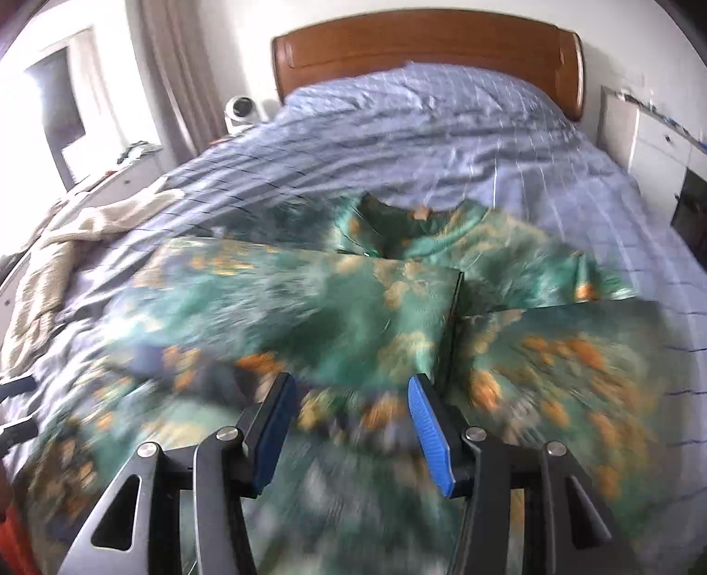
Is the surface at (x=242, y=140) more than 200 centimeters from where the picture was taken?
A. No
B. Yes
A
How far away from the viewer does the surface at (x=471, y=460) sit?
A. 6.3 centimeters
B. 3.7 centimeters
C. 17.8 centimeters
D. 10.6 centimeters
A
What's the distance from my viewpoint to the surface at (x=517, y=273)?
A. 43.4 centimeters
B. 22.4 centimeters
B
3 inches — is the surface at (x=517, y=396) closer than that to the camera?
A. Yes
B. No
B
